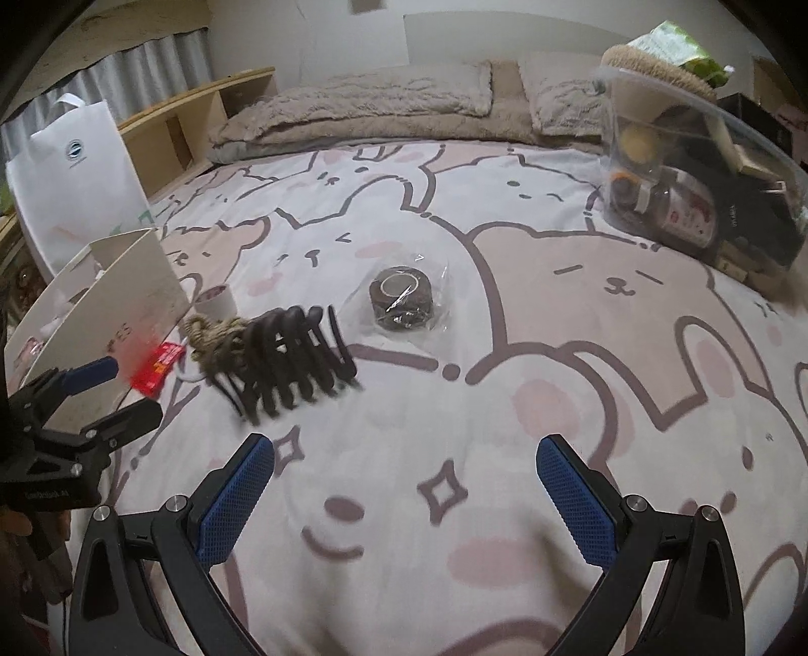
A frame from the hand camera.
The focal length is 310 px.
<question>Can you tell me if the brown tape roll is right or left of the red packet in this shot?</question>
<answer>Right</answer>
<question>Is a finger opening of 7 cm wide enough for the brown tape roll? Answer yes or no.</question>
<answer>Yes</answer>
